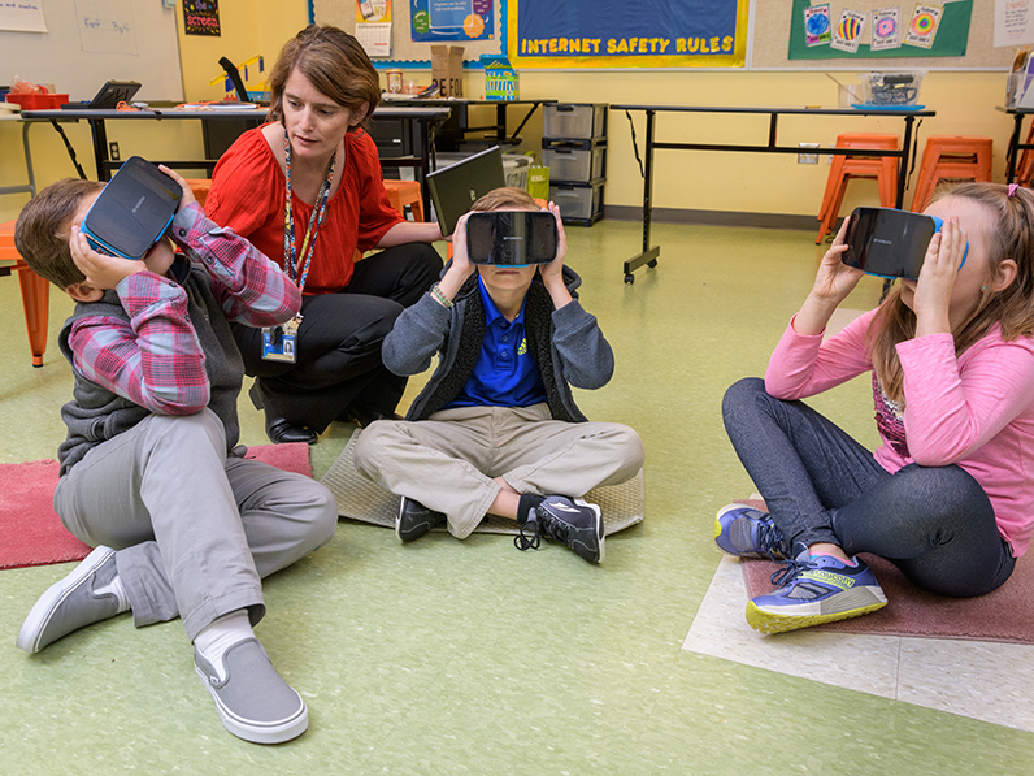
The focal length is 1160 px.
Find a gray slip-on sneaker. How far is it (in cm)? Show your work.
Position in the image: (252, 694)
Endpoints: (195, 650), (294, 737)
Span in the image = sqrt((294 - 195)**2 + (737 - 650)**2) = 132 px
Physical span ~ 17.9 cm
Depth = focal length * physical span / span in the image = 1160 * 17.9 / 132 = 157.3 cm
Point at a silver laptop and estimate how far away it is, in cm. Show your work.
Position in the image: (464, 185)
Endpoints: (437, 211), (500, 151)
Span in the image = sqrt((500 - 437)**2 + (211 - 151)**2) = 87 px
Physical span ~ 17.4 cm
Depth = focal length * physical span / span in the image = 1160 * 17.4 / 87 = 232.0 cm
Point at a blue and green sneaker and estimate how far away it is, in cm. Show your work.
Position in the image: (815, 594)
Endpoints: (744, 611), (877, 581)
Span in the image = sqrt((877 - 744)**2 + (611 - 581)**2) = 136 px
Physical span ~ 20.6 cm
Depth = focal length * physical span / span in the image = 1160 * 20.6 / 136 = 175.7 cm
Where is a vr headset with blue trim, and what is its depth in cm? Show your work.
Position in the image: (890, 242)
Endpoints: (844, 241), (967, 248)
Span in the image = sqrt((967 - 844)**2 + (248 - 241)**2) = 123 px
Physical span ~ 18.2 cm
Depth = focal length * physical span / span in the image = 1160 * 18.2 / 123 = 171.6 cm
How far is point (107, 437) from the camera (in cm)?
182.8
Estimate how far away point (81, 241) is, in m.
1.703
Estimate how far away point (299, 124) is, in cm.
227.3
